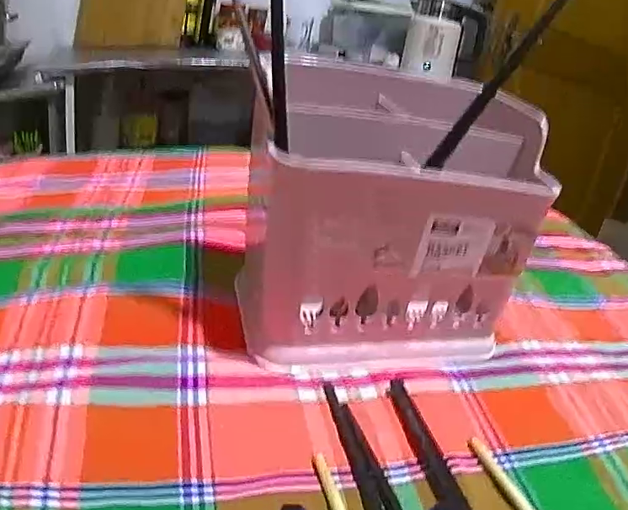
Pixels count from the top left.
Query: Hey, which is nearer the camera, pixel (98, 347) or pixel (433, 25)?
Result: Pixel (98, 347).
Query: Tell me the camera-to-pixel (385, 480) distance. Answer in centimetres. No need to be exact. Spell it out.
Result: Twenty centimetres.
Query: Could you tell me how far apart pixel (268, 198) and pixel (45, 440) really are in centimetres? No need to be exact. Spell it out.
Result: Fourteen centimetres.
